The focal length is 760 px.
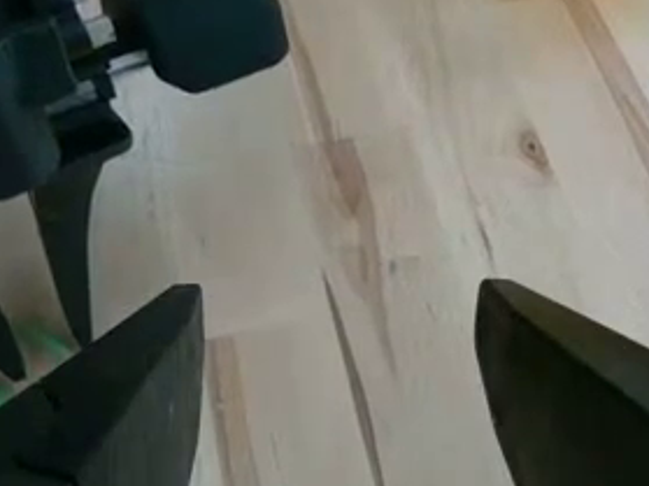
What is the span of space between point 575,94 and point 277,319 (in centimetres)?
14.0

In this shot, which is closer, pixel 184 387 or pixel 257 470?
pixel 184 387

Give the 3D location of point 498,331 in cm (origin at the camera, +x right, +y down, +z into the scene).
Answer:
(2.5, 1.2, 11.1)

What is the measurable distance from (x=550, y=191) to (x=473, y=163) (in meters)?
0.028

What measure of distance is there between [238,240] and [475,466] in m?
0.104

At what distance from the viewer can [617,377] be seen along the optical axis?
80 millimetres

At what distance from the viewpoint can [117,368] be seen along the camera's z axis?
78mm

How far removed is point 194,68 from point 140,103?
0.313 feet

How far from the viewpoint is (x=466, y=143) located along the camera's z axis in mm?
277

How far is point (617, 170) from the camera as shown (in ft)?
0.888

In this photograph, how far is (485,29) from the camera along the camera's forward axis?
299mm

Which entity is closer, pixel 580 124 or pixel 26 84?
pixel 26 84

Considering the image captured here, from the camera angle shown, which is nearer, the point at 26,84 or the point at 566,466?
the point at 566,466

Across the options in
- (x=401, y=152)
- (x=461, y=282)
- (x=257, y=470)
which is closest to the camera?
(x=257, y=470)

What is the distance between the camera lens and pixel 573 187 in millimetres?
268

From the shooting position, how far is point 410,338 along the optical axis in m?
0.246

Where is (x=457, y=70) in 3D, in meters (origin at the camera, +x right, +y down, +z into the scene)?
(0.050, -0.066, 0.290)

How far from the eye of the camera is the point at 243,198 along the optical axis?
0.878 feet

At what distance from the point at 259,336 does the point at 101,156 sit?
0.081 m

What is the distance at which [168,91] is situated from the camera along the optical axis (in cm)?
28.7

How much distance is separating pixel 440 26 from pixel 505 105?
44mm

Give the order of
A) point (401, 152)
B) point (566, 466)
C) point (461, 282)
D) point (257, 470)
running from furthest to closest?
1. point (401, 152)
2. point (461, 282)
3. point (257, 470)
4. point (566, 466)

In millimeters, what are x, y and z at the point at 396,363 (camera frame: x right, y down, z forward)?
(22, 37, 242)
